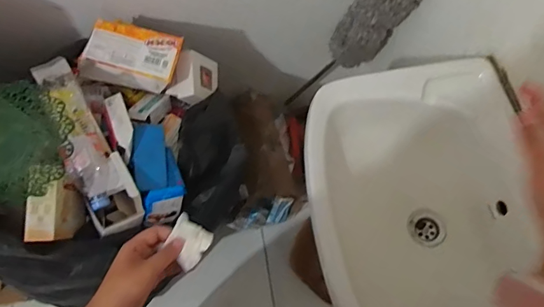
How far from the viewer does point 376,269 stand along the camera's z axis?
0.79m

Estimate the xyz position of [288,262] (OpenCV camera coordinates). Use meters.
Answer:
(0.053, 0.352, 1.352)

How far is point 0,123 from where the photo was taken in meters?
0.73

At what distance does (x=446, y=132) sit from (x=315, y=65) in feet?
1.79

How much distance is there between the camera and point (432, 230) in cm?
75.7

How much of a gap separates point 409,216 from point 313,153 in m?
0.24

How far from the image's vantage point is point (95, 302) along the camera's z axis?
43.8 cm

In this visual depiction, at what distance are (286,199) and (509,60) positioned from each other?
0.74m

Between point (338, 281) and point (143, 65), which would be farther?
point (143, 65)

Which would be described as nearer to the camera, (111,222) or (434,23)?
(111,222)

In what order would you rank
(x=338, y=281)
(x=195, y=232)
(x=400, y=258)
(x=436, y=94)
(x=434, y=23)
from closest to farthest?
(x=195, y=232), (x=338, y=281), (x=436, y=94), (x=400, y=258), (x=434, y=23)

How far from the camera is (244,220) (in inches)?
51.11

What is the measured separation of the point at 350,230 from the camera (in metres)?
0.79

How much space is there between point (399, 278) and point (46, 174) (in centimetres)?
66.1

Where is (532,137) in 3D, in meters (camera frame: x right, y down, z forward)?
(0.219, -0.013, 0.355)

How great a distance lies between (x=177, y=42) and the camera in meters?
0.84

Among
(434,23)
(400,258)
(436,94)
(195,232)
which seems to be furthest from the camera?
(434,23)

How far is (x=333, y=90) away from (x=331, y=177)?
0.16 m

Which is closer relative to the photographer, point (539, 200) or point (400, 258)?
point (539, 200)

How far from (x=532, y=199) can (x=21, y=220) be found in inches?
29.82

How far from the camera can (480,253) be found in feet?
2.36

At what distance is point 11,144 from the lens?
0.75 metres

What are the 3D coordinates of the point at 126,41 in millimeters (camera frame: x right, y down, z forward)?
(-293, -226, 833)
